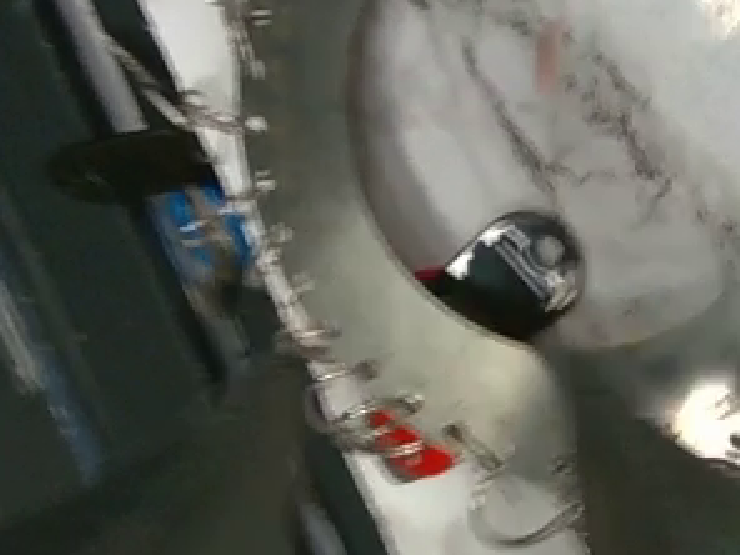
depth at point (398, 373)	206 millimeters
which farther point (596, 483) or point (116, 406)	point (116, 406)
point (526, 76) z-depth	181 millimeters
deeper of point (516, 531) and point (641, 161)	point (516, 531)
direct distance point (106, 296)–point (526, 76)	146 millimeters
point (641, 161)–point (398, 373) distance	68 millimeters
